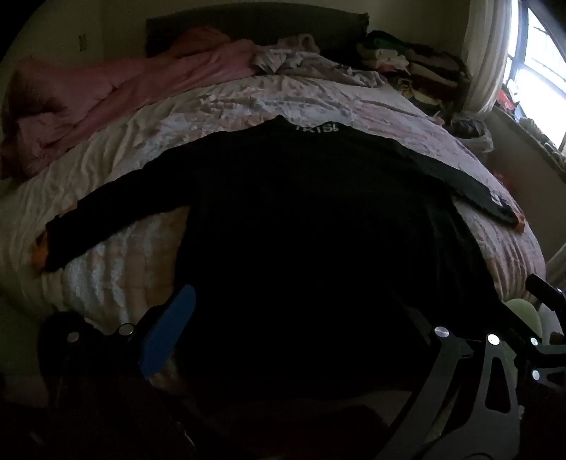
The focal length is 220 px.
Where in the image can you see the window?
[542, 71]

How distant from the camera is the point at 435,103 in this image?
1301mm

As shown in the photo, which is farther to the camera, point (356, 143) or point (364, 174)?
point (356, 143)

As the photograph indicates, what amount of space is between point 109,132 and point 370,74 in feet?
3.91

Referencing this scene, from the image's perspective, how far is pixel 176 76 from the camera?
66.8 cm

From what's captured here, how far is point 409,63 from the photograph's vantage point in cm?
118.6

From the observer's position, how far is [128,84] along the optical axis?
0.56 metres

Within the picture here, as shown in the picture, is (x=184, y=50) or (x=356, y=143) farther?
(x=184, y=50)

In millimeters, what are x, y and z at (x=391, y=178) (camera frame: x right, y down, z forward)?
(176, -76, 315)

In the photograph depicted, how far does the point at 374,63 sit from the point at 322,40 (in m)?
0.53

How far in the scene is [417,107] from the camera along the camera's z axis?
1.32 m

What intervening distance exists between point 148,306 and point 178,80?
887mm

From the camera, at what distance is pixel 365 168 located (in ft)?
1.05

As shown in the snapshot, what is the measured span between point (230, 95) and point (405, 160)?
504mm

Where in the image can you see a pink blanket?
(106,91)

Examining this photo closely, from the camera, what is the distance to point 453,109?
121.4 centimetres

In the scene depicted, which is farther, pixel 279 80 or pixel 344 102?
pixel 279 80

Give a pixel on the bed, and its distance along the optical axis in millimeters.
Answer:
[248, 103], 513 millimeters

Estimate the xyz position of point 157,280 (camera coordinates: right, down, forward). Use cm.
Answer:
(-13.1, 5.8, 19.5)

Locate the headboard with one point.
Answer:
(254,25)

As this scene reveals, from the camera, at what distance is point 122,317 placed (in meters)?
0.17
